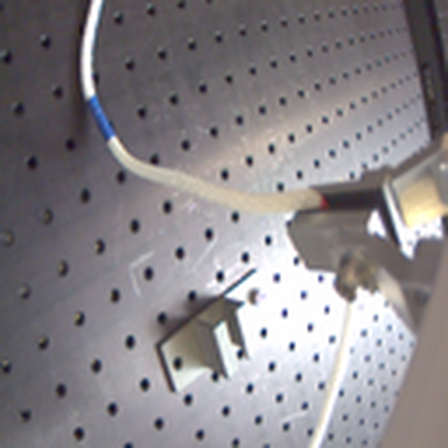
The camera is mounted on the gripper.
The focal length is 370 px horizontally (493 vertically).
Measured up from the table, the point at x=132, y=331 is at 0 cm.
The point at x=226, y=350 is 3 cm above the table.
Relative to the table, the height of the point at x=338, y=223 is 14 cm.
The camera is 21 cm above the table.
